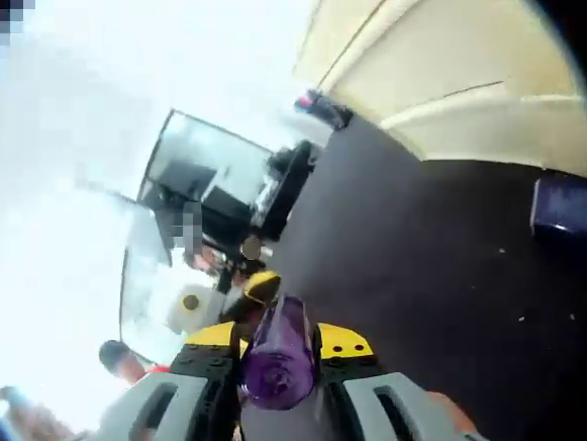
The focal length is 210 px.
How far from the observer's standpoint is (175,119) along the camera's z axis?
6.699ft

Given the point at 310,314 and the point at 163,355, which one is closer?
the point at 310,314

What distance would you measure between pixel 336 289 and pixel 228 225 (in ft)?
3.070

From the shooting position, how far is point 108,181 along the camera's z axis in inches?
61.93

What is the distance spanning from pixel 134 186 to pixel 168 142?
0.688 metres

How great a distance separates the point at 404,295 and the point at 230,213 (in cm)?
108.4

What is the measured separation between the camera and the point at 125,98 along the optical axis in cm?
128.1

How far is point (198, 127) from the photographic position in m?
2.118

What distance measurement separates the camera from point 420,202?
0.162 m

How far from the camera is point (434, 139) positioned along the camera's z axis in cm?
12.9

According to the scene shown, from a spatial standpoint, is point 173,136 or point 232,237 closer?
point 232,237

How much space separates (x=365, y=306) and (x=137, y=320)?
389.1 centimetres

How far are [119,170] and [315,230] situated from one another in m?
2.367

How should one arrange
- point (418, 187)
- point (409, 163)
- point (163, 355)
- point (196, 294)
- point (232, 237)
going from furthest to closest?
point (163, 355) > point (232, 237) > point (196, 294) > point (409, 163) > point (418, 187)

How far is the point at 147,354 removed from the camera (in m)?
2.626

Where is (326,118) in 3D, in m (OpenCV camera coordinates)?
(0.088, -0.260, 0.500)

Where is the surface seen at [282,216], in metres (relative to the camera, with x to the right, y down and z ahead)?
(-0.067, -0.021, 1.289)

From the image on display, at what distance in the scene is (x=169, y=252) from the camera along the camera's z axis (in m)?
0.823

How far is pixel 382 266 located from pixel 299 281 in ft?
0.622

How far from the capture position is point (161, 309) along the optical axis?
2.572m

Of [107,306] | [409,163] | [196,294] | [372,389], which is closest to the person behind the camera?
[372,389]

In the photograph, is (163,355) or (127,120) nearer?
(127,120)

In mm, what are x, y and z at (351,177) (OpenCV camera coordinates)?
(94, -70, 335)
